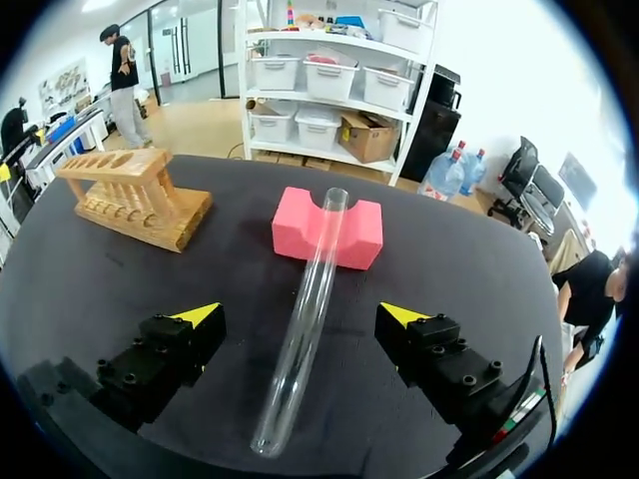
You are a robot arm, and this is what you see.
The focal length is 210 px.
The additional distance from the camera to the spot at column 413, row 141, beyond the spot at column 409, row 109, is 19.0 centimetres.
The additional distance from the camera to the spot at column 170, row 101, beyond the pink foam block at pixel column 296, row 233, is 276.7 centimetres.
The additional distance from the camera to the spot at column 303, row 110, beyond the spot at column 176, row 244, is 120.0 centimetres.
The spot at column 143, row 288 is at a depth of 13.7 centimetres.
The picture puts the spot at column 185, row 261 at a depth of 16.0 centimetres.
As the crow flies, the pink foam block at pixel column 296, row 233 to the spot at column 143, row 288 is 14.3 centimetres.
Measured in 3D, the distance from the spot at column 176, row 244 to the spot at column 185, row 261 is 1.7 centimetres.
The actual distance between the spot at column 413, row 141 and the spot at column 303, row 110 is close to 85.3 centimetres.
